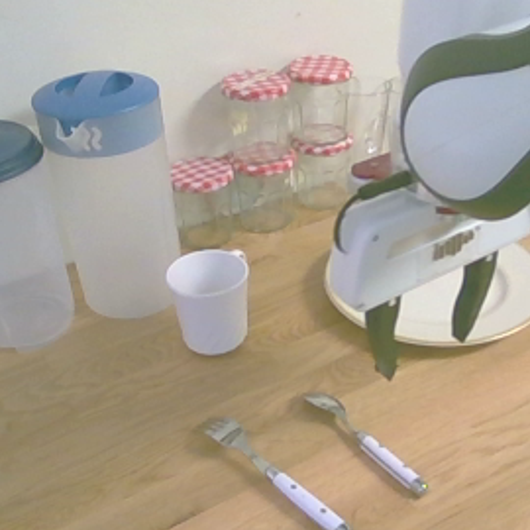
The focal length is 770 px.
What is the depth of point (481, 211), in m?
0.43
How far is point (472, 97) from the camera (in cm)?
39.4
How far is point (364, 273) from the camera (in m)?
0.57
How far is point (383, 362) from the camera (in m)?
0.67
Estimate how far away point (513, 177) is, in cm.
40.1
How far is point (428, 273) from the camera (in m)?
0.61
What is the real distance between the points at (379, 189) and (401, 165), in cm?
2.9
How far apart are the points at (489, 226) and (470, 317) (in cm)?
9.9
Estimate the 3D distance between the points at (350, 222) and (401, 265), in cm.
6.1
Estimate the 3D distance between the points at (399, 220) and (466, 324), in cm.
17.9
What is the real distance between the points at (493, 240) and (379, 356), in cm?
13.8
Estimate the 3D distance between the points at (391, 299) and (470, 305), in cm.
10.7
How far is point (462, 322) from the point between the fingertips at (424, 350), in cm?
4.4
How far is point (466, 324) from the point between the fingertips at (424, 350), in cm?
4.5
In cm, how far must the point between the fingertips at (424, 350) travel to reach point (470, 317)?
5.0
